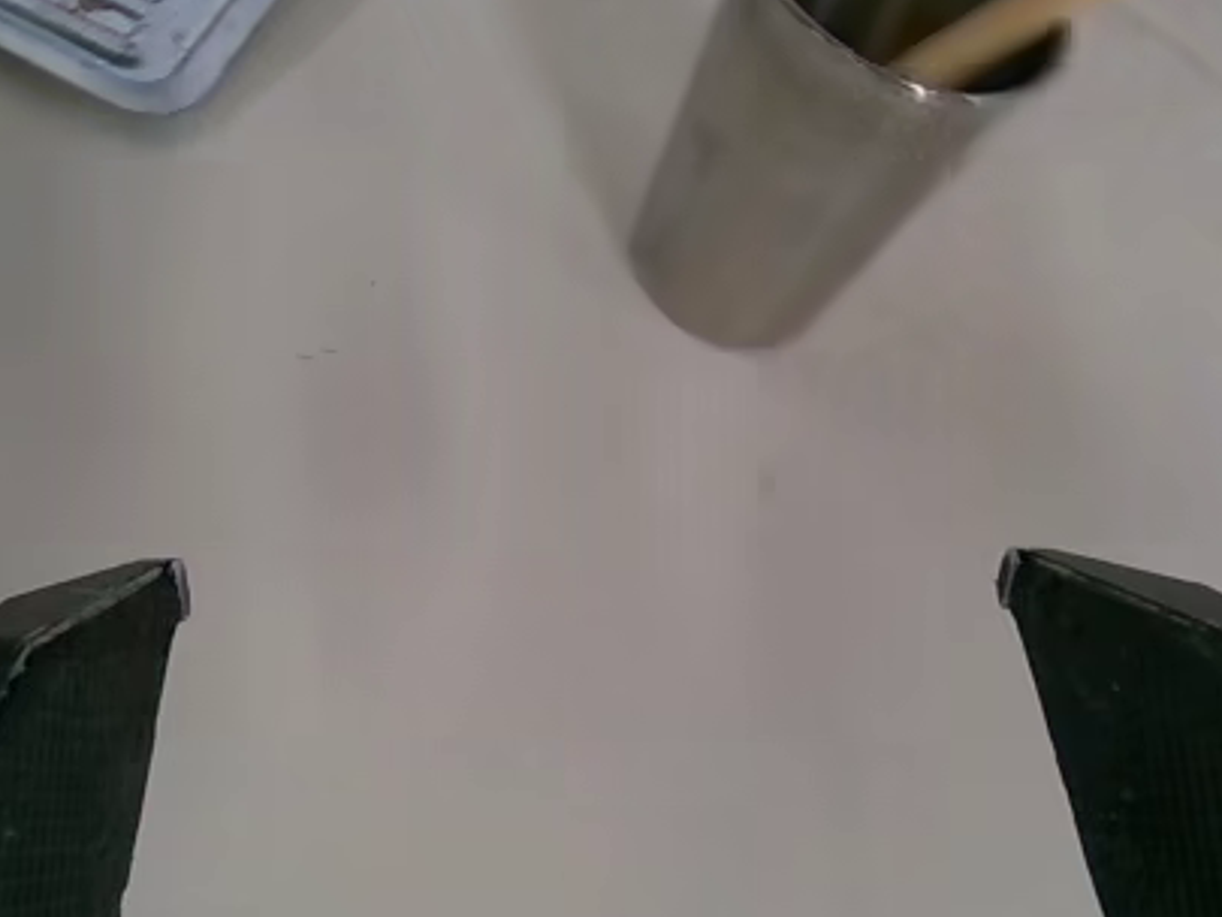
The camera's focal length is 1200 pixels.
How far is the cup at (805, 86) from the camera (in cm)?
23.6
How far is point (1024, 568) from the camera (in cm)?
10.1
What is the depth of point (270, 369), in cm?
23.9
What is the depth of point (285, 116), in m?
0.27
